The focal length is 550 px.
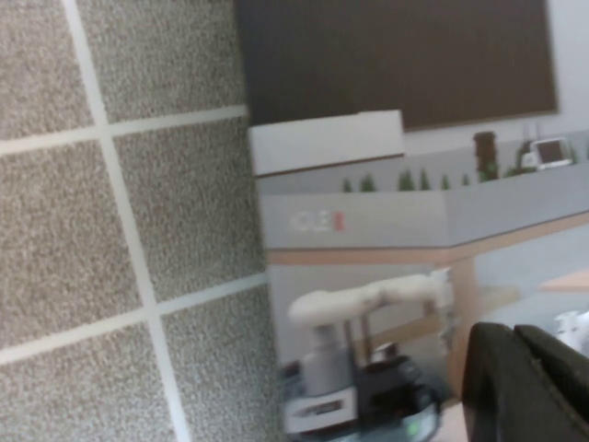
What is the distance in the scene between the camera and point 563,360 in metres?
0.095

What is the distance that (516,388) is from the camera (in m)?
0.085

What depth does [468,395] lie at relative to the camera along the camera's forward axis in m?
0.113

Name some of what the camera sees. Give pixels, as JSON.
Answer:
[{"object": "cover", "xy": [386, 213]}]

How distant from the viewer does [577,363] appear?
9.4cm

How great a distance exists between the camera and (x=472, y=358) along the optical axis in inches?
4.29

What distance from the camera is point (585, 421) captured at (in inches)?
3.05

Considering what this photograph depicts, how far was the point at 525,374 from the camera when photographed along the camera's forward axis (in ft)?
0.293

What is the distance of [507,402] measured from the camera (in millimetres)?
82
